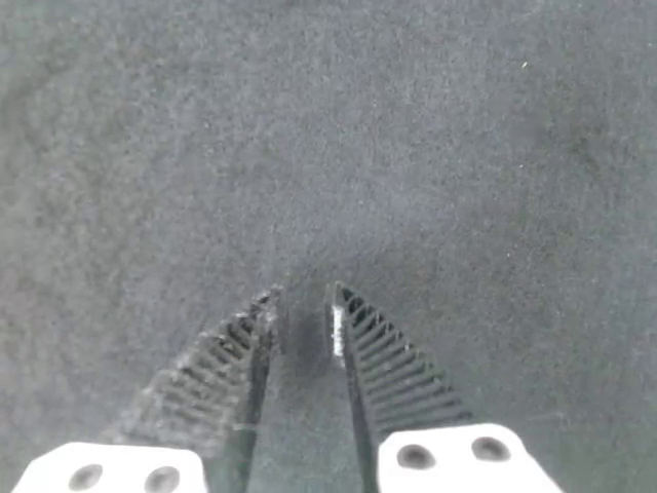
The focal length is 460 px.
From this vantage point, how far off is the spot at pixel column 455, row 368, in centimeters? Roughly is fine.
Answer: Roughly 15 cm from the viewpoint.
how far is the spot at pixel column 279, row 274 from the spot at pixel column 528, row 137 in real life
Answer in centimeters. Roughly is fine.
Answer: About 9 cm, straight-line.
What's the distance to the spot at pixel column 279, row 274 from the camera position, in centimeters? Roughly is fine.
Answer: 14 cm, roughly.
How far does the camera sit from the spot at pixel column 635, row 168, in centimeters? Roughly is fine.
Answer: 15 cm from the camera.
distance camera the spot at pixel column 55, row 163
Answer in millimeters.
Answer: 129 mm, roughly.
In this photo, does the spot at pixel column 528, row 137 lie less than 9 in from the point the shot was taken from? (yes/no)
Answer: yes
